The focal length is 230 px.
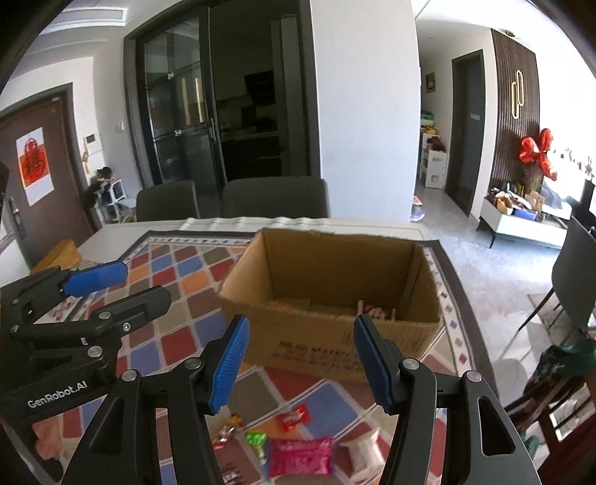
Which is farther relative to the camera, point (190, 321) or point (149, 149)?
point (149, 149)

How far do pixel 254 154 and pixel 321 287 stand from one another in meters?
2.538

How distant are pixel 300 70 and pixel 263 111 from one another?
1.294 meters

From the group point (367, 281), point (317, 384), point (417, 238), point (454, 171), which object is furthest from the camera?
point (454, 171)

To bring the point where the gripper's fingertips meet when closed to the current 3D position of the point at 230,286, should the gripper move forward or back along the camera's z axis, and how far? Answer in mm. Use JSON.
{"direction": "forward", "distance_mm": 124}

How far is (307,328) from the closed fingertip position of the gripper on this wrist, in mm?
91

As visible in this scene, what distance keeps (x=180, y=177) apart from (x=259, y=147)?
1130mm

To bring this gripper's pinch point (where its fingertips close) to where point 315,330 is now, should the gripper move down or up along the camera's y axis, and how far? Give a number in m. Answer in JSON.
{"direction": "down", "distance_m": 0.034}

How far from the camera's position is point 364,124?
3.630 feet

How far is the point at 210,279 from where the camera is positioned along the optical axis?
48.3 centimetres

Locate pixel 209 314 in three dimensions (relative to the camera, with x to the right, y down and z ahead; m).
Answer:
(-0.172, 0.108, 0.399)

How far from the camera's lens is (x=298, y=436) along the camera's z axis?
22.2 centimetres

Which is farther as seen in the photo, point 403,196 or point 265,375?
point 403,196

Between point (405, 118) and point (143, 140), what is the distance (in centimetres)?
197.6

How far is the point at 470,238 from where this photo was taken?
1861mm

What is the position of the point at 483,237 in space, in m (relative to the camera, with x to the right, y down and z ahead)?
(1.914, -0.210, 1.850)

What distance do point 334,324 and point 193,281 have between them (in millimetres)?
391

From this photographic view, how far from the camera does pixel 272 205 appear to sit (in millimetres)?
725

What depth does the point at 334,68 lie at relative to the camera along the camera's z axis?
933mm

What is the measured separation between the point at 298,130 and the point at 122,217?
5.594 ft

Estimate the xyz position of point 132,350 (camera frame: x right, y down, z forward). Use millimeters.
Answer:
(-318, 176, 321)

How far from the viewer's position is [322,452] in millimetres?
192

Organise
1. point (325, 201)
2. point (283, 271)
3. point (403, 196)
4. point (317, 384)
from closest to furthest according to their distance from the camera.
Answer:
point (317, 384) → point (283, 271) → point (325, 201) → point (403, 196)

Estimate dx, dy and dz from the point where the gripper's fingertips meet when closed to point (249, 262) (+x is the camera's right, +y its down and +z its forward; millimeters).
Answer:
(-70, -29, 174)

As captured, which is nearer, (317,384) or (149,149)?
(317,384)

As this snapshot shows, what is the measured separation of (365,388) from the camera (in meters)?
0.269

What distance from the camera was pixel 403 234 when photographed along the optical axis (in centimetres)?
58.9
